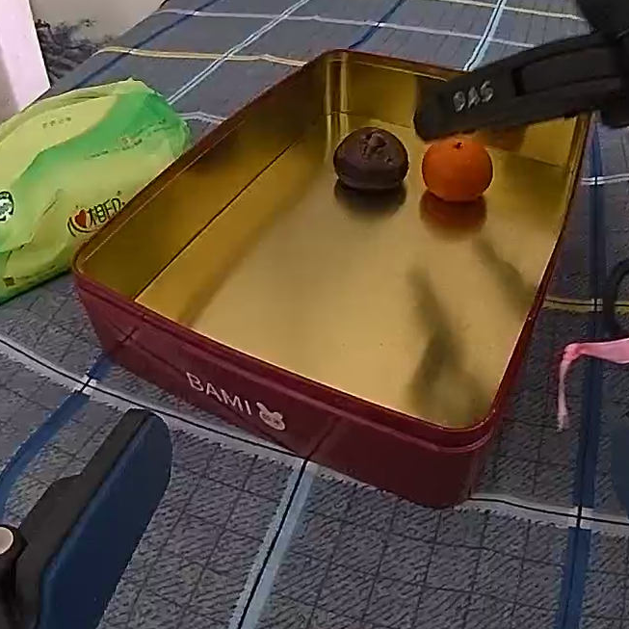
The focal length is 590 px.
Sweeping the dark round fruit @ (371, 160) closer to the green packet @ (39, 182): fingers go on which side of the dark round fruit @ (371, 160), right or left, in the camera view? Right.
Suppose a light puff of air blows the green packet @ (39, 182) slightly toward the camera's right. Do the green packet @ (39, 182) and the dark round fruit @ (371, 160) end up further apart or closer together? Closer together.
